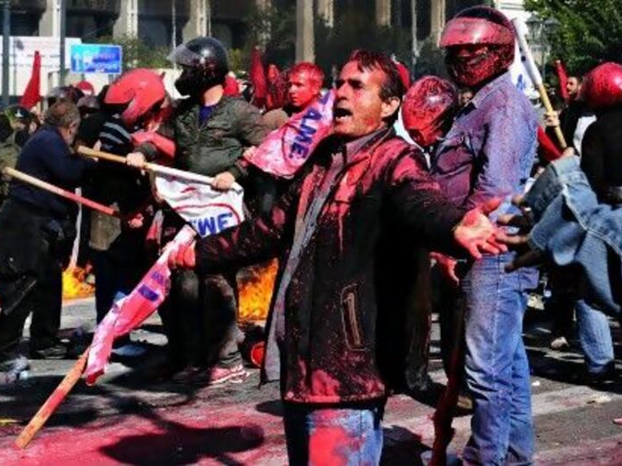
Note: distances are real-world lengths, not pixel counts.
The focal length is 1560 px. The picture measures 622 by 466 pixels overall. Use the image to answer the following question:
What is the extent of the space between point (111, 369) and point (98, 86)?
3835 centimetres

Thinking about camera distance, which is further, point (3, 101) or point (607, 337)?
point (3, 101)

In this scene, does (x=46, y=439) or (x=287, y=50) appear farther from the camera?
(x=287, y=50)

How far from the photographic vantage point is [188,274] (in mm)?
9699

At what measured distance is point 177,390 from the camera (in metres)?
9.57

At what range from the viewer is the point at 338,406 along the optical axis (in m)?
5.14

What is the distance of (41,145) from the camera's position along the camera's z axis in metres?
10.2

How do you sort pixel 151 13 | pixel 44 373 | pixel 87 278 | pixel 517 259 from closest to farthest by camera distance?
pixel 517 259 → pixel 44 373 → pixel 87 278 → pixel 151 13

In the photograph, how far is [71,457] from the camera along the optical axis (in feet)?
25.7

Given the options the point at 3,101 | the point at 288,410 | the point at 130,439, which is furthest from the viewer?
the point at 3,101

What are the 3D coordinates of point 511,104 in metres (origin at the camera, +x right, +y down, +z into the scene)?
(0.85, -0.54, 6.61)

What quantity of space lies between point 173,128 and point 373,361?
15.5 feet

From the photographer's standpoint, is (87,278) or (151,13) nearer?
(87,278)

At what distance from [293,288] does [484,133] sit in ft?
5.52

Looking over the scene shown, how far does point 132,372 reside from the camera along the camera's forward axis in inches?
405

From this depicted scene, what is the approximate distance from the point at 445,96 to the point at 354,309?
3.11m

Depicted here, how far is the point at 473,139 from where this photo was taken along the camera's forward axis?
21.7ft

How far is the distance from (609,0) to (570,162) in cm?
3997

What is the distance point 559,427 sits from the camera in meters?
8.44

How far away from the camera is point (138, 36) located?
53719 millimetres

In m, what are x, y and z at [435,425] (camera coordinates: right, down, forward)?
(0.53, 0.82, 6.63)

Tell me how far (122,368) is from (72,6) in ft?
158

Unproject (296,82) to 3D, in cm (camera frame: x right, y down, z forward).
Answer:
(-10, -98, 1019)
